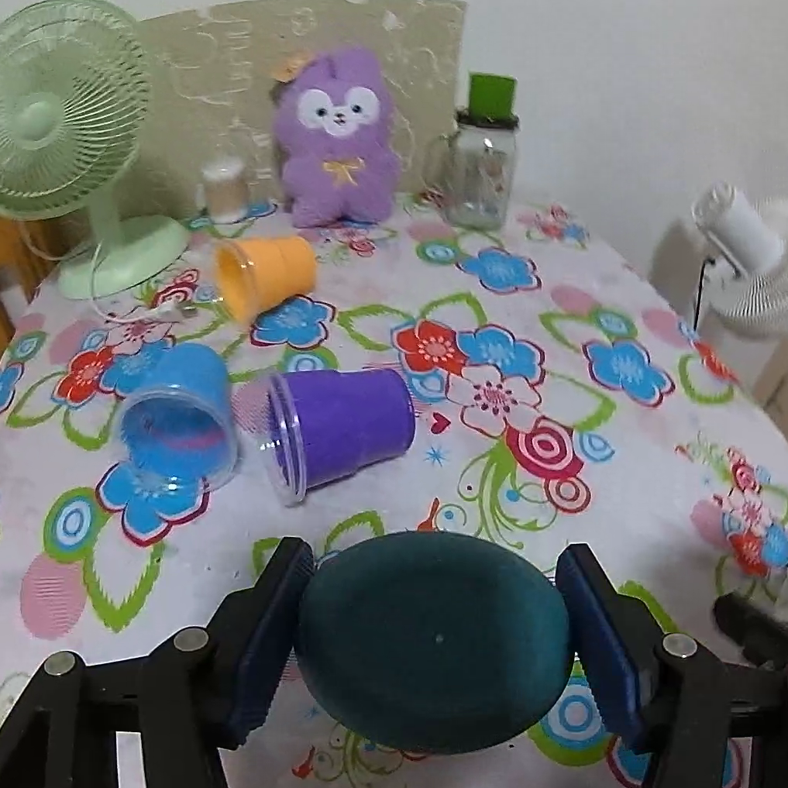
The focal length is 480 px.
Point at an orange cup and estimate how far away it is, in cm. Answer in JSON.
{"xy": [256, 272], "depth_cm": 34.0}
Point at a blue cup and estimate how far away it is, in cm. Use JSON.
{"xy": [178, 432], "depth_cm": 28.6}
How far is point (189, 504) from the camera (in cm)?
26.3
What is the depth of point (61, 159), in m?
0.27
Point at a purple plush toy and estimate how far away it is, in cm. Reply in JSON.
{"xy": [333, 118], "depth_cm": 44.0}
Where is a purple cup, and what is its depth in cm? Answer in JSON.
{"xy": [329, 422], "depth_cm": 23.9}
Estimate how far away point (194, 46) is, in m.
0.38
